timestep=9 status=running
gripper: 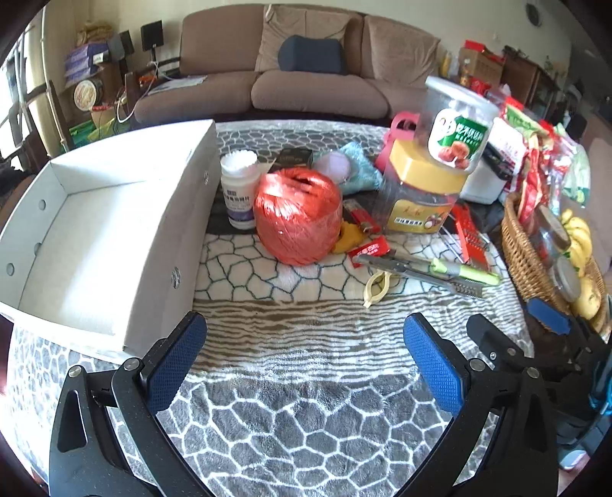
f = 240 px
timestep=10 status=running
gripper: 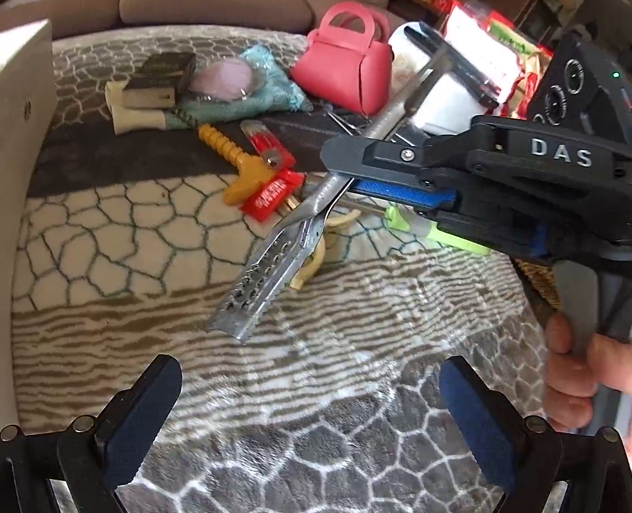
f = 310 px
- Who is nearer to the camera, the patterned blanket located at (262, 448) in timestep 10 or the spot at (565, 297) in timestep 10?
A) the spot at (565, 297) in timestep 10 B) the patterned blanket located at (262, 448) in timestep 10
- A
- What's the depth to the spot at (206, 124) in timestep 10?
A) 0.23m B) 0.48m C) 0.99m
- A
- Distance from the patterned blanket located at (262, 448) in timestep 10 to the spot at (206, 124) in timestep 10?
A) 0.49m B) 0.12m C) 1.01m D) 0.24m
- D
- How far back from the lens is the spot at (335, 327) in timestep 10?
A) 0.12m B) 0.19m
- B
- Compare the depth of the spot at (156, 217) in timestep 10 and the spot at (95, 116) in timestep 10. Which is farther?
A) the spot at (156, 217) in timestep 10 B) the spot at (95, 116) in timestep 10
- B
